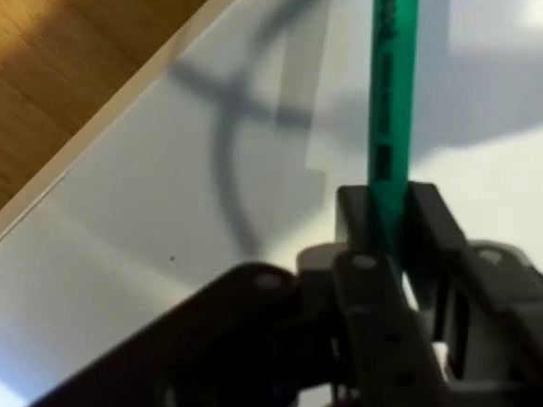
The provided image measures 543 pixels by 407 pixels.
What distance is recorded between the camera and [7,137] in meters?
0.947

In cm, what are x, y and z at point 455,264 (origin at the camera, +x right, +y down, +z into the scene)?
(3.5, 1.2, 13.3)

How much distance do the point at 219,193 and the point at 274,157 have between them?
0.020 m

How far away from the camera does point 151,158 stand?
0.201m

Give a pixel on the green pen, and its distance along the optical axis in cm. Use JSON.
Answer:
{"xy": [396, 32], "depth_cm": 15.4}

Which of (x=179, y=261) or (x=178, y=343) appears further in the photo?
(x=179, y=261)

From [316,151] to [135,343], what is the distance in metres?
0.113

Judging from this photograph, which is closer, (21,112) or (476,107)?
(476,107)

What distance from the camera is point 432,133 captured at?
0.210 metres

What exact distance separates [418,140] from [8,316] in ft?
0.457

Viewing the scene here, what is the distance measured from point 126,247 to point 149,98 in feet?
0.160

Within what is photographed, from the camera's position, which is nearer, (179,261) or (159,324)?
(159,324)

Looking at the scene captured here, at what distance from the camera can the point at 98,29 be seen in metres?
0.895

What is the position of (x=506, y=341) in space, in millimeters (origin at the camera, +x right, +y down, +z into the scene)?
(35, 21, 105)

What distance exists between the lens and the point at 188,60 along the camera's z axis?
7.44 inches

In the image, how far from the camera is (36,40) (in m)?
0.891

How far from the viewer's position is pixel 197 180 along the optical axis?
0.206 m

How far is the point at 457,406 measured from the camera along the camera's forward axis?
92 millimetres
